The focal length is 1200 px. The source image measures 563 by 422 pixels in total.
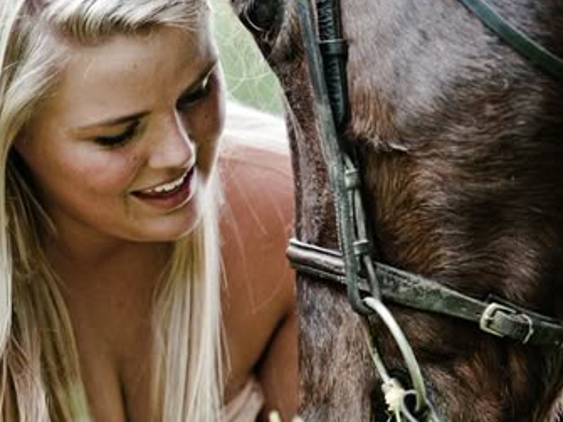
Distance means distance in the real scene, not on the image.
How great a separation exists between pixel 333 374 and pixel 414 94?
0.58 m

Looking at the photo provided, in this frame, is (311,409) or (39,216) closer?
(311,409)

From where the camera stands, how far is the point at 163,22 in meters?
2.60

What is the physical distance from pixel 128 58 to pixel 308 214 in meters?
0.54

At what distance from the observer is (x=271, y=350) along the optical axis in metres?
3.44

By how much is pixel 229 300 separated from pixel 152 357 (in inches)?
10.9

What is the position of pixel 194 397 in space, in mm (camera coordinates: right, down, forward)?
(-222, 472, 3058)

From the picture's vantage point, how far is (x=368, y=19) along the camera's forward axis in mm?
2232

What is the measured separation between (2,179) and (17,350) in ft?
1.49

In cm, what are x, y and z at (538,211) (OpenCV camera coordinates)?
(46, 0, 221)

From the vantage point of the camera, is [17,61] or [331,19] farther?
[17,61]

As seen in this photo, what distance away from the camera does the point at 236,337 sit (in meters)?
3.34

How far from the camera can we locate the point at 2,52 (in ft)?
8.64

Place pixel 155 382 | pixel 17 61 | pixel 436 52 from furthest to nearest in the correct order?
1. pixel 155 382
2. pixel 17 61
3. pixel 436 52

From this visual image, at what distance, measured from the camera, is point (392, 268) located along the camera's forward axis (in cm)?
228

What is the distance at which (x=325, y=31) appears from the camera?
225cm

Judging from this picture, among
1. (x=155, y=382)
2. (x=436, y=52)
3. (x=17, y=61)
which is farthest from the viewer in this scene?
(x=155, y=382)

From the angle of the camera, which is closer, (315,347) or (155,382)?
(315,347)

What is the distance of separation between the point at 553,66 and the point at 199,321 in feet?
4.30

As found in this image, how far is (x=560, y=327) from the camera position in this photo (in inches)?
87.2

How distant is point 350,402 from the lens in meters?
2.34

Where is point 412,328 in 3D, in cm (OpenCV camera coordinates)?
(24, 22, 227)

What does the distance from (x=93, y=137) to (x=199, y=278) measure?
2.07 ft
